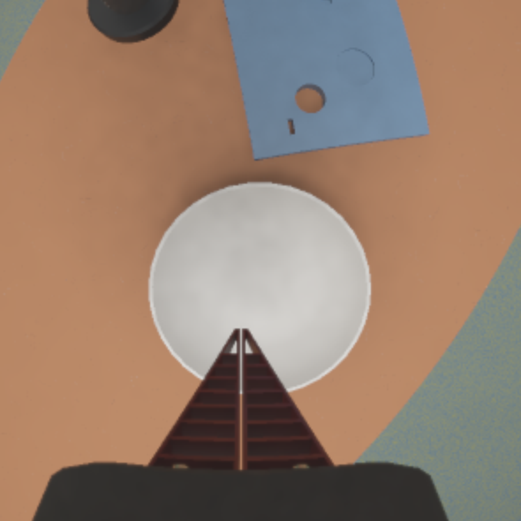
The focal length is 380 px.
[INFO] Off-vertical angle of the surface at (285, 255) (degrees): 89°
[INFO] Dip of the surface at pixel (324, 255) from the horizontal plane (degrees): 37°
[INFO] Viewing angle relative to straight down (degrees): 11°
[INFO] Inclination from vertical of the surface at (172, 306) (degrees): 39°
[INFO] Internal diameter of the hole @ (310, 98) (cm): 2.6 centimeters
